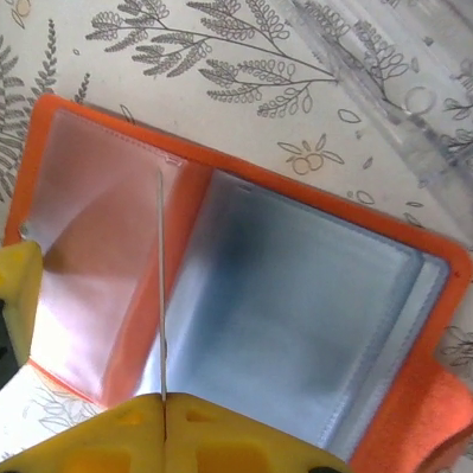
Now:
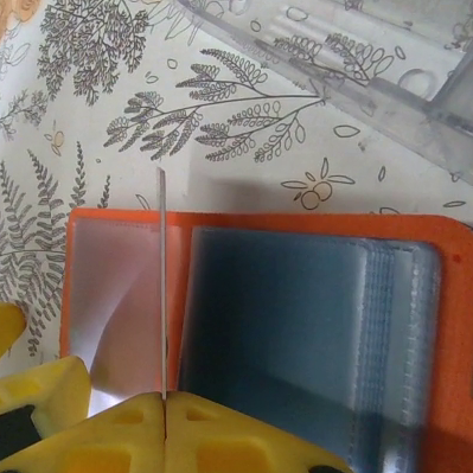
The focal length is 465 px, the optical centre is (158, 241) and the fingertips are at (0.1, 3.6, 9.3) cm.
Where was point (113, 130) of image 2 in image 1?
[100, 24]
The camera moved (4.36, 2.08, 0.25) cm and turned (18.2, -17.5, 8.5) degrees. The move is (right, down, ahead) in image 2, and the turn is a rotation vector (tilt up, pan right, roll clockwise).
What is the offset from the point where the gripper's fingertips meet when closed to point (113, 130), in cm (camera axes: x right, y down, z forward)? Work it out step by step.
Same point in image 1: (100, 24)
Lens distortion: small
Without the rotation = (100, 24) rotated by (-18.2, 17.5, -8.5) degrees = (224, 185)
Parallax in x = 224 - 113 = 111 px
Pixels from centre = 224 - 158 = 66 px
Depth = (focal length × move right - pixels from centre × move ahead) / parallax = (465 × 4.36 - 66 × 0.25) / 111 = (2027.4 - 16.5) / 111 = 2010.9 / 111 = 18.1 cm
Right of the camera = (x - centre x) × depth / focal length = (113 - 158) × 18.1 / 465 = -1.8 cm
Down from the camera = (y - centre y) × depth / focal length = (130 - 241) × 18.1 / 465 = -4.3 cm
From the fingertips = (right, down, depth) - fingertips = (-1.8, -4.3, 18.1) - (0.1, 3.6, 9.3) = (-1.9, -7.9, 8.8) cm
Would the fingertips close on that exact spot? no
